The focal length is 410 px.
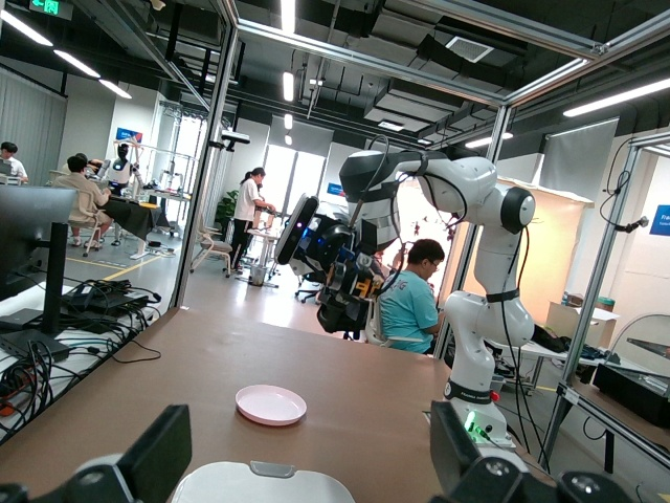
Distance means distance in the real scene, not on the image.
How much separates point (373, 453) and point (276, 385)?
14.40 inches

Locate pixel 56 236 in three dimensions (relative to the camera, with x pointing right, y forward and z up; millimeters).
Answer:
(-906, 1290, 64)

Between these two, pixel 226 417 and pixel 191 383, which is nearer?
pixel 226 417

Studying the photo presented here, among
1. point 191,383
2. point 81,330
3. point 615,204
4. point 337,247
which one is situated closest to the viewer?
point 337,247

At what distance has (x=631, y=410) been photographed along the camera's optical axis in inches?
67.32

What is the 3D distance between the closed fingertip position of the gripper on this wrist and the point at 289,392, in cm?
101.7

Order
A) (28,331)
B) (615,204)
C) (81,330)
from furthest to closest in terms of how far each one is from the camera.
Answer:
(615,204) > (81,330) > (28,331)

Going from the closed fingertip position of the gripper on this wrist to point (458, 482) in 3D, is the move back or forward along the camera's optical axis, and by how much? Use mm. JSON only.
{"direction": "back", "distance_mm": 57}

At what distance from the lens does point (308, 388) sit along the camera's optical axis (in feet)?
4.021

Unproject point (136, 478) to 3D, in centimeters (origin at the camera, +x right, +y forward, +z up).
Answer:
(-5.7, 11.3, -6.2)

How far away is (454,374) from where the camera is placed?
44.78 inches

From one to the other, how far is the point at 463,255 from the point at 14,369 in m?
1.582

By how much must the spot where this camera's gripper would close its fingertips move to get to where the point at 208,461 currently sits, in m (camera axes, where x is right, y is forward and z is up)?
(-0.242, 0.622, -0.339)

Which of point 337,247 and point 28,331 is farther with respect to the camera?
point 28,331

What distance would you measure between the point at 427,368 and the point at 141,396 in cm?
110.1

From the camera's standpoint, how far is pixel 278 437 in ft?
3.042

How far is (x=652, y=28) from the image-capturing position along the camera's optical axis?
1.047 meters

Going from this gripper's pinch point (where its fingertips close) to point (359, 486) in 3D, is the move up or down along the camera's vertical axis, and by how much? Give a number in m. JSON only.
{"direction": "down", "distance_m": 0.406}

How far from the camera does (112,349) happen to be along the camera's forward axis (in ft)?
3.892

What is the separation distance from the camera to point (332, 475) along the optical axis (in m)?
0.834

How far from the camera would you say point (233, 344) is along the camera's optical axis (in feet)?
4.727

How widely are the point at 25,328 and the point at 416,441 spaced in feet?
3.979

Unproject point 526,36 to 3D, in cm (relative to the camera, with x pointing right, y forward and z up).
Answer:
(57.8, 123.8, 67.7)

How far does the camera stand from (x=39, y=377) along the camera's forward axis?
3.172ft

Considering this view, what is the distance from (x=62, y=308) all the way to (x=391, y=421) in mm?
1172

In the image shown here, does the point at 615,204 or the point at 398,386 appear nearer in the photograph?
the point at 398,386

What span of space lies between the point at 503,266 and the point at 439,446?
3.058 ft
